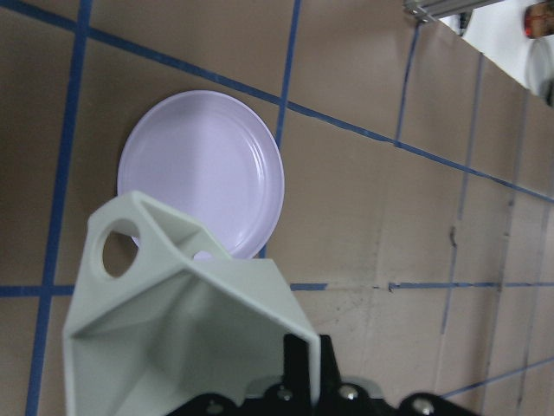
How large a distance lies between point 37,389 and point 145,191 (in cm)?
20.8

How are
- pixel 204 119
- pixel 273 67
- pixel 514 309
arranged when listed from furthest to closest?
1. pixel 514 309
2. pixel 273 67
3. pixel 204 119

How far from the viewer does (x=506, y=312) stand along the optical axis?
3.276 feet

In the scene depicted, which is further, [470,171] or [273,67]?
[470,171]

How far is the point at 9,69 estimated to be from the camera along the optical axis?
1.083 ft

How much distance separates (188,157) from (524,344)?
1.093 meters

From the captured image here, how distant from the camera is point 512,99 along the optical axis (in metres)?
0.897

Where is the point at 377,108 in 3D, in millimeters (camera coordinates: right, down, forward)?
(150, -152, 618)

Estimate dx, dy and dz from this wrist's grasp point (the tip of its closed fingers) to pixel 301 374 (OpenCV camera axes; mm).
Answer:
(-5, -7, -36)

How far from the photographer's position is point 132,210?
139 mm

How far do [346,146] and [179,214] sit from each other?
42.3cm

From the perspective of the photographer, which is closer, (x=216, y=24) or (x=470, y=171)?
(x=216, y=24)

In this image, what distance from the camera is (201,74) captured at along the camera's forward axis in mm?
433

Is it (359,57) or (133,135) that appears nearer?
(133,135)

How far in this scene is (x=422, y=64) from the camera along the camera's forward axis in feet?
2.219

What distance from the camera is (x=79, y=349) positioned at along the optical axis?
0.424ft

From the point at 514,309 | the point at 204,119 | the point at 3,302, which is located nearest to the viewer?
the point at 3,302

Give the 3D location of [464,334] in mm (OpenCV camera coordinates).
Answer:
(400, 276, 871)

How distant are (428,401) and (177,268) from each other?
79 millimetres

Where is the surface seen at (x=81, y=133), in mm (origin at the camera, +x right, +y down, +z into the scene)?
(-184, -68, 369)

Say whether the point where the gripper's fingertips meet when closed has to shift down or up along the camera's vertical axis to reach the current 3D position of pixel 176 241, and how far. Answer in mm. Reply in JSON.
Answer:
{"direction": "up", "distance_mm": 42}

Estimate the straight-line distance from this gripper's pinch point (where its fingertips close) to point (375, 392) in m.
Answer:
0.046

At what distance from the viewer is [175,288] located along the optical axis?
0.159m

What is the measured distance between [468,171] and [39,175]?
74.9 cm

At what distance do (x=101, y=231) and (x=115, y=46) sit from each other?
0.987ft

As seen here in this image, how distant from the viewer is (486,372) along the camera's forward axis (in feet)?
3.150

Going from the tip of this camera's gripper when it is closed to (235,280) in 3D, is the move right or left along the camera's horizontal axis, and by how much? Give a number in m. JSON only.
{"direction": "left", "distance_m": 0.028}
